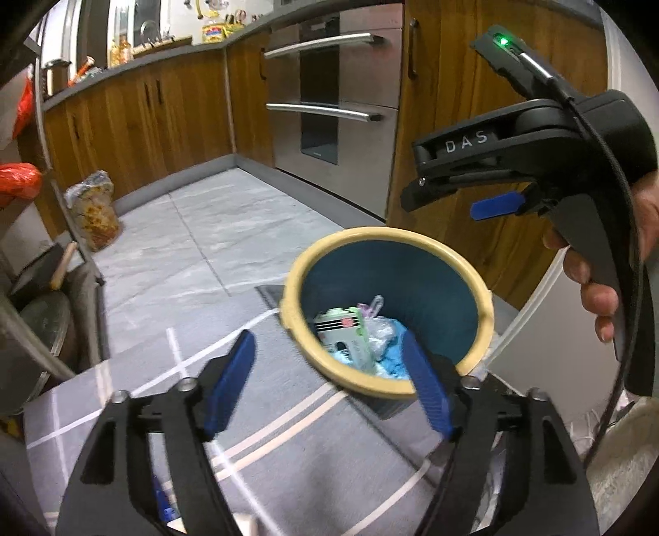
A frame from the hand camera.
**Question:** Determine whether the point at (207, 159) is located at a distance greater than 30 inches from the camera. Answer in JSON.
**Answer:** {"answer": true}

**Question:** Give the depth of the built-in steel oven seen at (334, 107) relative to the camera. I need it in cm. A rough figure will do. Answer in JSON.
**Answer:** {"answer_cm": 62}

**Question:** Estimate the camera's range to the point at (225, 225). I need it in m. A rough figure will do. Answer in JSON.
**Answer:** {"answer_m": 0.90}

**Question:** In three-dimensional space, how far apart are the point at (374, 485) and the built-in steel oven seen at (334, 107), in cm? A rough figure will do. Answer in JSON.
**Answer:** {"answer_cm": 81}

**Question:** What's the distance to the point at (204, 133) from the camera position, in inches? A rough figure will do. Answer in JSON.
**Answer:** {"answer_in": 44}

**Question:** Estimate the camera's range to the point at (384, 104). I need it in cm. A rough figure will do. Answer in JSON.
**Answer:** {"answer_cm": 50}

